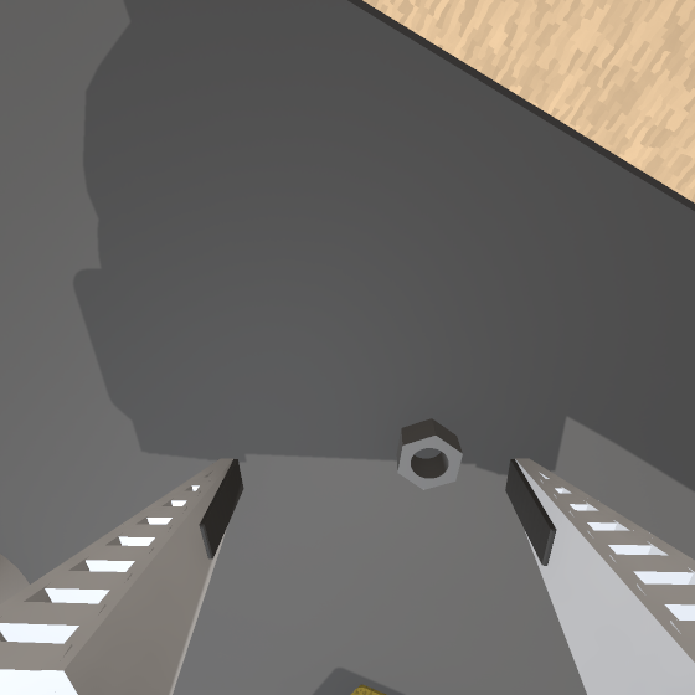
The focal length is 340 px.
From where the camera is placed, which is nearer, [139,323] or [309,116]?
[309,116]

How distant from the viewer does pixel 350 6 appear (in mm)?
68

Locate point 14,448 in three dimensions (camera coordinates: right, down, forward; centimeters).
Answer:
(-11.5, 3.5, 11.9)

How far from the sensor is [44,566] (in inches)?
5.55

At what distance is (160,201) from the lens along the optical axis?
0.278ft

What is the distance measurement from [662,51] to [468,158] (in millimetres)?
1025

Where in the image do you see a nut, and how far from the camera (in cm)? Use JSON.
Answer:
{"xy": [433, 466], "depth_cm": 10.0}

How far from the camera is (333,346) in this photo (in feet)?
0.308

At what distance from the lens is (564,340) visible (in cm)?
8.7

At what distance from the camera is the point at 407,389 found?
0.096 metres

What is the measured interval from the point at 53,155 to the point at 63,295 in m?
0.036

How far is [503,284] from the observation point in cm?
8.4

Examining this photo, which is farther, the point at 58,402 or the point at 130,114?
the point at 58,402

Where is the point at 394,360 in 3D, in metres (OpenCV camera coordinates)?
(0.013, 0.004, 0.094)

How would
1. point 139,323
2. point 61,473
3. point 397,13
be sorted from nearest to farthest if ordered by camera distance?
point 139,323, point 61,473, point 397,13

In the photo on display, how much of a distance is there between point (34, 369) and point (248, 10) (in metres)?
0.113

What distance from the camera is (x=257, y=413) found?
0.104 m

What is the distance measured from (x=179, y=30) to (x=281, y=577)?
0.163m
